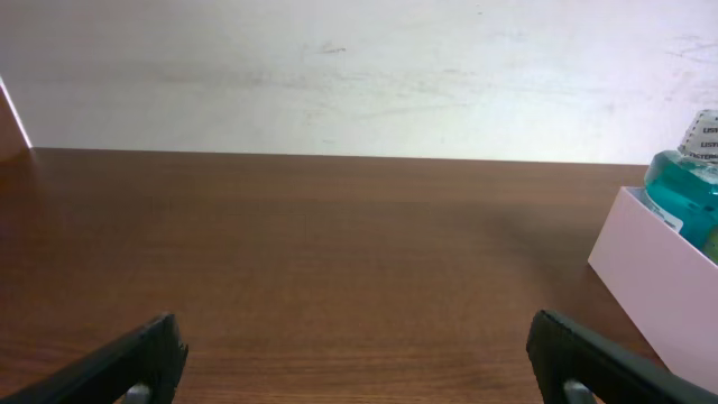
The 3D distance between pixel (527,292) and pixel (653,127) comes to 0.463 m.
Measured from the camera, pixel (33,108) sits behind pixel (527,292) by 0.248 m.
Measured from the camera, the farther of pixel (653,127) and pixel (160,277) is pixel (653,127).
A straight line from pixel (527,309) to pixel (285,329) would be 0.215 m long.
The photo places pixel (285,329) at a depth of 0.301 m.
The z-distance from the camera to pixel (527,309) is 0.326 m.
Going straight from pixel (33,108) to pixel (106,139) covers 0.115 m.
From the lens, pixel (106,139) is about 0.619 m away.
